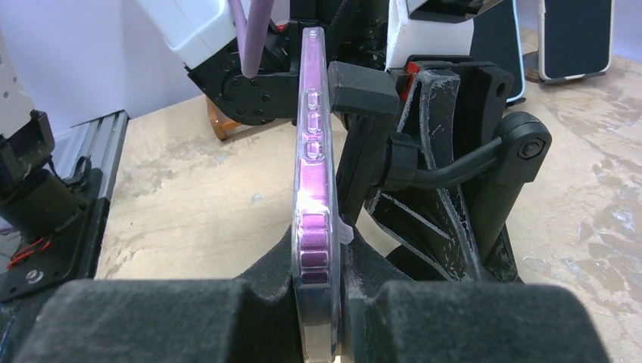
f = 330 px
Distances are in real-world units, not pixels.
### what is distance between the point at [178, 49] and the point at [203, 234]
Somewhere around 7.7 inches.

### What's the camera depth reading for the point at [159, 228]?
Its depth is about 14.5 inches.

### Say the depth of the point at [348, 288].
2.7 inches.

### What's the distance to the point at [245, 209] from the camera position?
Its depth is about 14.3 inches.

